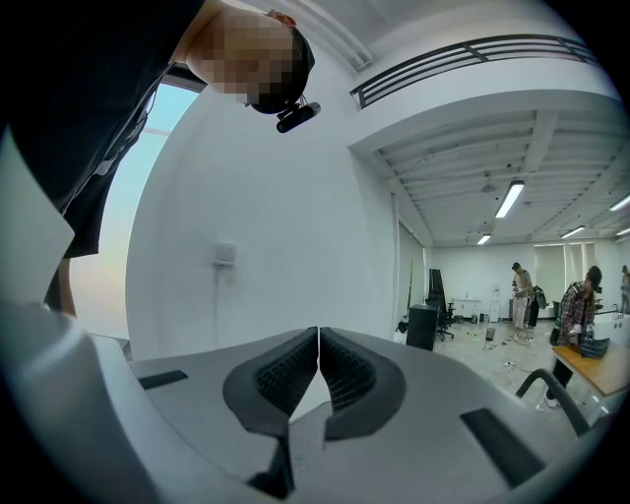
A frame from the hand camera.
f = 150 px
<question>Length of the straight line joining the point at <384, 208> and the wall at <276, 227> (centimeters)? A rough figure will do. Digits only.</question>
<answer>146</answer>
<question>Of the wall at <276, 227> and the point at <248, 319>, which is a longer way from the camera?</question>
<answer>wall at <276, 227></answer>
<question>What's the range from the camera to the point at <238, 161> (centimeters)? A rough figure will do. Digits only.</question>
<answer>57</answer>
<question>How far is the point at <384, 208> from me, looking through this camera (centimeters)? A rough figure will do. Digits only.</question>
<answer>167</answer>
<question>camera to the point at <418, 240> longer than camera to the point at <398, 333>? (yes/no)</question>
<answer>yes</answer>
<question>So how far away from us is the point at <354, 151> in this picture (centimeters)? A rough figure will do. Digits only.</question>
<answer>124</answer>
